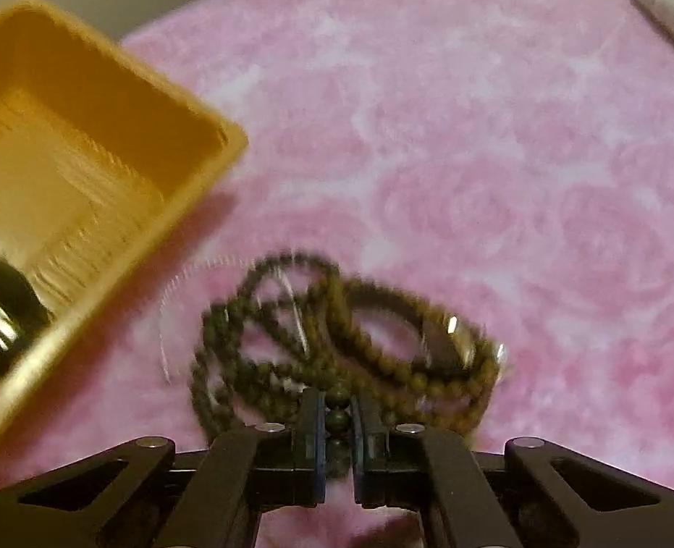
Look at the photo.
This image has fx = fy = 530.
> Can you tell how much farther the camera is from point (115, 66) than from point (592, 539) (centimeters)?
around 26.4 cm
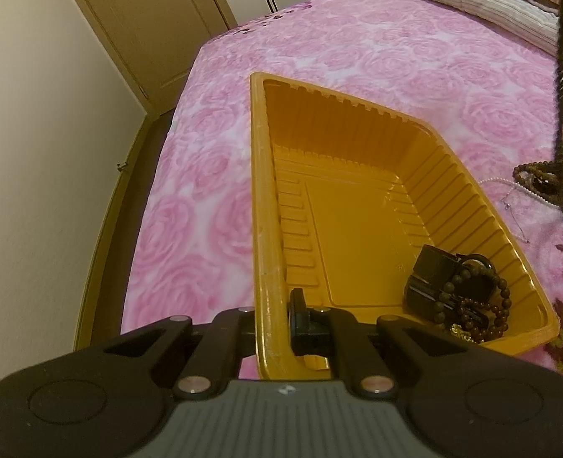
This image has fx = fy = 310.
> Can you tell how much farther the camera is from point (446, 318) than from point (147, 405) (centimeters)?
around 13.3 cm
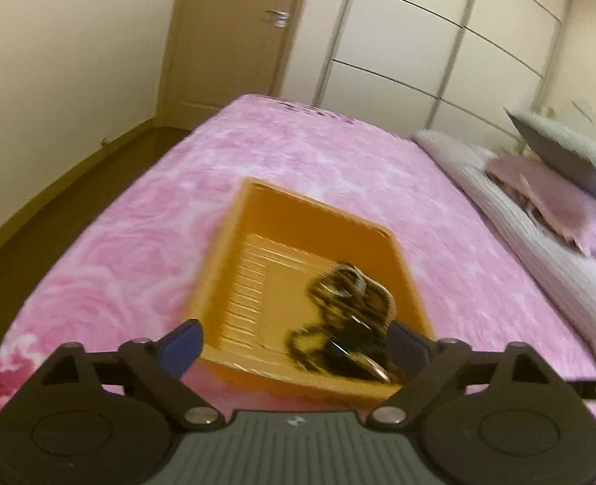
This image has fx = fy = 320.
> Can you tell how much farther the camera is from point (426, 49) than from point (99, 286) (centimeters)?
around 162.7 cm
